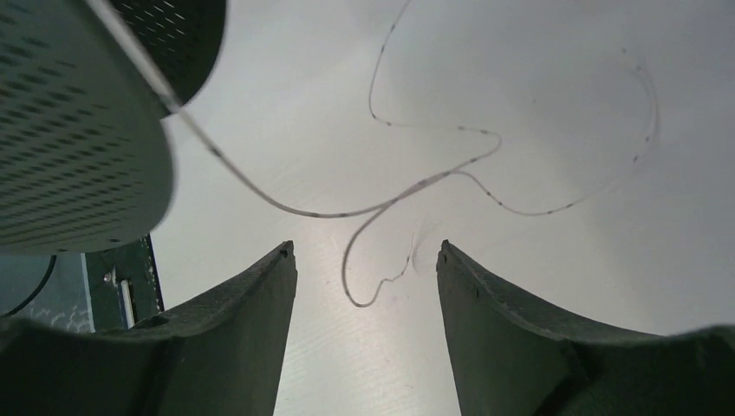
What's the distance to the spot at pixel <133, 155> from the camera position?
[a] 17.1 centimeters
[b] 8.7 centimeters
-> [b] 8.7 centimeters
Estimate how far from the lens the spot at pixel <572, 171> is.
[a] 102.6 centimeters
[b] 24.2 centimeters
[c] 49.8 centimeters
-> [b] 24.2 centimeters
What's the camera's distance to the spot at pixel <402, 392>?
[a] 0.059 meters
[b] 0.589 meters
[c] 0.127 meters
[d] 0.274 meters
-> [d] 0.274 meters
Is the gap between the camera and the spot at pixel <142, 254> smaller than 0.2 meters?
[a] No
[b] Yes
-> [a] No
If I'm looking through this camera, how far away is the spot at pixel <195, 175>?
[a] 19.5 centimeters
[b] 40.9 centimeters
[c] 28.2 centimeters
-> [b] 40.9 centimeters
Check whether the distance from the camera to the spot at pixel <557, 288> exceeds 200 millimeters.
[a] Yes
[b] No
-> [a] Yes
